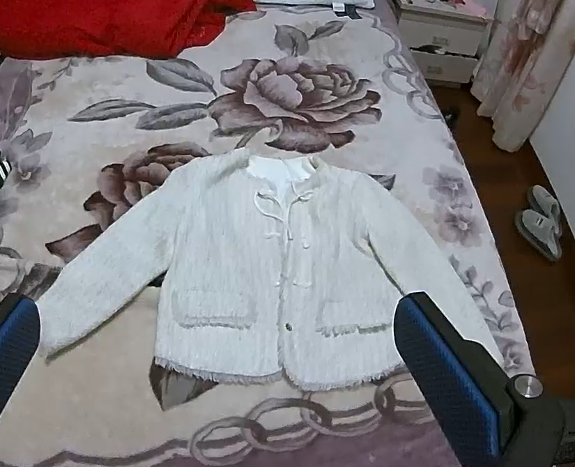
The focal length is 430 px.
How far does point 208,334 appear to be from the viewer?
71.3 centimetres

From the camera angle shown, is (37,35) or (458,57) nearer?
(37,35)

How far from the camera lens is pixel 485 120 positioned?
1824 mm

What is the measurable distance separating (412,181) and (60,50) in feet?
3.568

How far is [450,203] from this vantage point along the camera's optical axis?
97.1cm

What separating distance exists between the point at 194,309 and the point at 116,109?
0.603 meters

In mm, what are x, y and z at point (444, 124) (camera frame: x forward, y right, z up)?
(1121, 450, 287)

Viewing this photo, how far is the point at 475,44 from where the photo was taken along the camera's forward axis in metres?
1.708

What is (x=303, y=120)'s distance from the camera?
1057 millimetres

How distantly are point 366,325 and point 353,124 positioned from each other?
0.541 meters

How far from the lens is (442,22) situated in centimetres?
160.4

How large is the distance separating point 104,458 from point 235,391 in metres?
0.250

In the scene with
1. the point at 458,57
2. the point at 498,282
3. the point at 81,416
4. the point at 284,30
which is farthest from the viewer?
the point at 458,57

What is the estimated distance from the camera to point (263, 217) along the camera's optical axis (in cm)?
87.0

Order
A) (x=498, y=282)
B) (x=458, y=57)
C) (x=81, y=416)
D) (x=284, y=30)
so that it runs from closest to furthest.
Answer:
1. (x=81, y=416)
2. (x=498, y=282)
3. (x=284, y=30)
4. (x=458, y=57)

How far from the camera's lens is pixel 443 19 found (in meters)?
1.587

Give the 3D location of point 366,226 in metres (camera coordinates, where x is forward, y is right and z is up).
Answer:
(0.875, 0.164, 0.011)

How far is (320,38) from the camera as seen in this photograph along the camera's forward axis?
1269mm

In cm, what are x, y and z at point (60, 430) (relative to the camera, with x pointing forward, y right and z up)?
(59.4, -35.9, -35.1)

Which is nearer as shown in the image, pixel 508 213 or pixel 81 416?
pixel 81 416

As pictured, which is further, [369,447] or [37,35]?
[37,35]

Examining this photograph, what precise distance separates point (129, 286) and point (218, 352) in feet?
0.642

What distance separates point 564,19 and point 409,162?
95.2 centimetres
